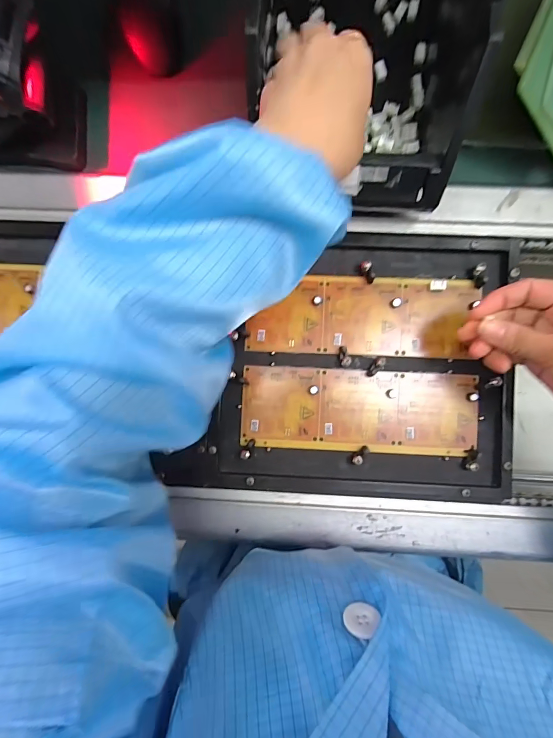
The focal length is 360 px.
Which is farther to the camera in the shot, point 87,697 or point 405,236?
point 405,236

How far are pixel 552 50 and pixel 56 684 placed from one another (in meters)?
0.471

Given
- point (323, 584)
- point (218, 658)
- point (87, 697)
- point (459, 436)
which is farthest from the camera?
point (459, 436)

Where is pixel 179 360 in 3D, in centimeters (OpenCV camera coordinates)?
(-4.9, -0.4, 18.6)

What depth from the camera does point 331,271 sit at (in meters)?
0.344

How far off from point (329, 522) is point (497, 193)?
13.03 inches

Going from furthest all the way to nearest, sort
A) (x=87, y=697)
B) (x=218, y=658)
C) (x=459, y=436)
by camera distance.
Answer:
(x=459, y=436) → (x=218, y=658) → (x=87, y=697)

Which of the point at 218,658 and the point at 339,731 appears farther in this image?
the point at 218,658

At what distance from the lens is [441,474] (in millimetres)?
325

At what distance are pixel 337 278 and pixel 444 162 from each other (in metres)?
0.115

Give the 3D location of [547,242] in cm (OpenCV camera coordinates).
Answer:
(25.0, -11.5, 34.6)

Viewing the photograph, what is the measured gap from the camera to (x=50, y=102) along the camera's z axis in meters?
0.308

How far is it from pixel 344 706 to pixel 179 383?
0.156 meters

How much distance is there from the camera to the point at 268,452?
1.087 feet

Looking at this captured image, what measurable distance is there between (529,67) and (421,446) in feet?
0.965

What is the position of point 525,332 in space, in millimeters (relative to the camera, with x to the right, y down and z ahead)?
(175, -24, 259)

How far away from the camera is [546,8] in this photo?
0.281 meters

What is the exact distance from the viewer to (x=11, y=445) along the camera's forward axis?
5.57 inches

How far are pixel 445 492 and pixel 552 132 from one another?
11.84 inches

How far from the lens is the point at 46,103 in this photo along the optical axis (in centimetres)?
30.6

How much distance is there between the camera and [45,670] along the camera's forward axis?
12.8cm

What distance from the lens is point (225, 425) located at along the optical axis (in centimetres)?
33.3

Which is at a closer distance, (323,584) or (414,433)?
(323,584)
